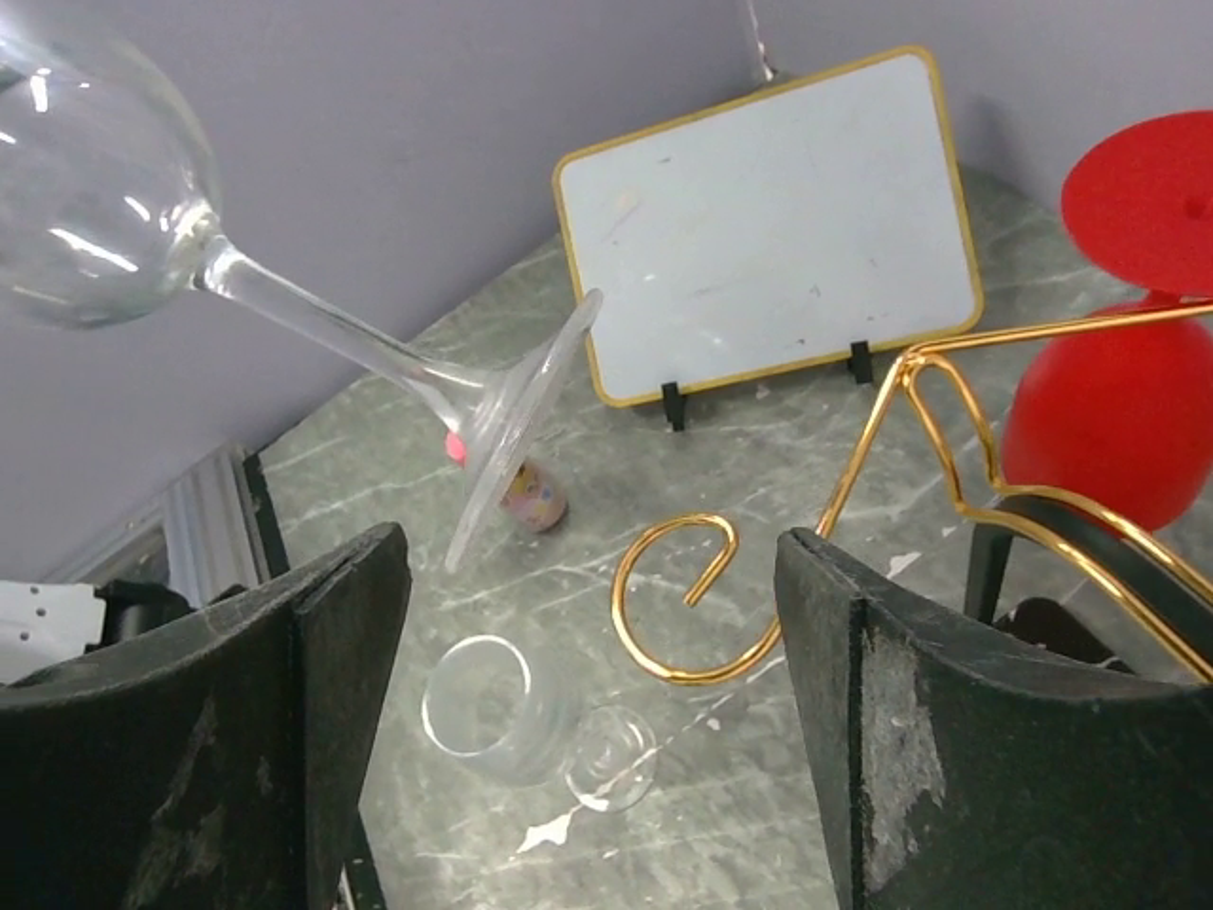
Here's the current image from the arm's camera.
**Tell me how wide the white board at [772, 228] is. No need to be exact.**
21 cm

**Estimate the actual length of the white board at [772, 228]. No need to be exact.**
30 cm

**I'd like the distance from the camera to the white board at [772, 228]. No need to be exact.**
57 cm

